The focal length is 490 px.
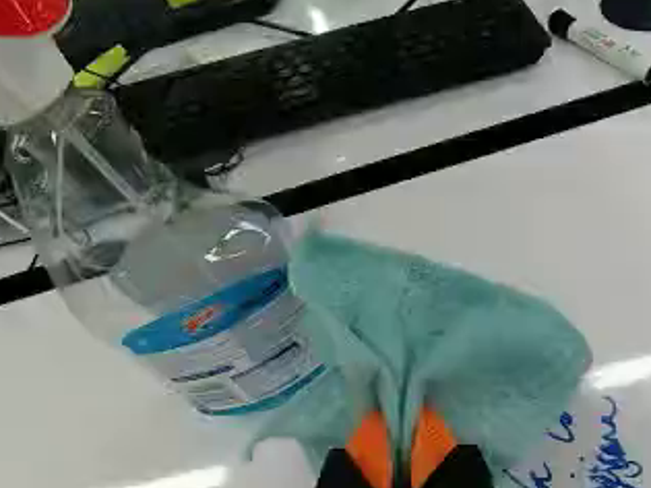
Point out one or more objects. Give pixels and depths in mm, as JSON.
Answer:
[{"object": "keyboard", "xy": [339, 69], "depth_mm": 490}, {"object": "green towel", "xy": [441, 340], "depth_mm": 155}, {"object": "spray bottle", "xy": [203, 276], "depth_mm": 244}]

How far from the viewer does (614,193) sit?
1.168ft

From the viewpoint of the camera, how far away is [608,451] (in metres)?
0.24

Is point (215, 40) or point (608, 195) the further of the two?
point (215, 40)

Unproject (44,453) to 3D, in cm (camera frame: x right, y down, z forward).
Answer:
(-20.0, 15.0, 35.9)

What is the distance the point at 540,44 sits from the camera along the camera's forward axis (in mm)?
450

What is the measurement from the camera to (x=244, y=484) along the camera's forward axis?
29.8cm

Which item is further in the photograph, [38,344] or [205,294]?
[38,344]

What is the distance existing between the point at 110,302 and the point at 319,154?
0.898 feet

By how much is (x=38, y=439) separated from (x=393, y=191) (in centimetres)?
32.9

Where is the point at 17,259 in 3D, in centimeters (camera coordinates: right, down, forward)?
(-27.8, 1.9, 50.0)

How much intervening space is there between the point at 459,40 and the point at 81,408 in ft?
1.43

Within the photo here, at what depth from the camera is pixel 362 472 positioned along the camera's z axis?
12.4cm

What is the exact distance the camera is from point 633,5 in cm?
47.5

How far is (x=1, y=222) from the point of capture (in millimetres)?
520

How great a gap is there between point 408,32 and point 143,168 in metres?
0.36

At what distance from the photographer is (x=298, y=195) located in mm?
451

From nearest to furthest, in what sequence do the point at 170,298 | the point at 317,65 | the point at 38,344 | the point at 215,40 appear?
the point at 170,298
the point at 38,344
the point at 317,65
the point at 215,40
